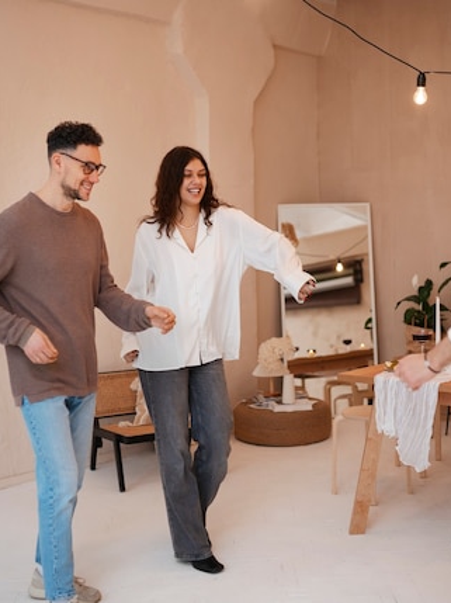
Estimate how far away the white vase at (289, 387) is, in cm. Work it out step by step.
Edges: (288, 374), (288, 404)
Physical size ≈ 22.0 cm
Size in pixels = 404 − 374 = 30 px
Focal length ≈ 850 px
Distance = focal length × physical size ÷ size in pixels = 850 × 22.0 ÷ 30 = 623.3 cm
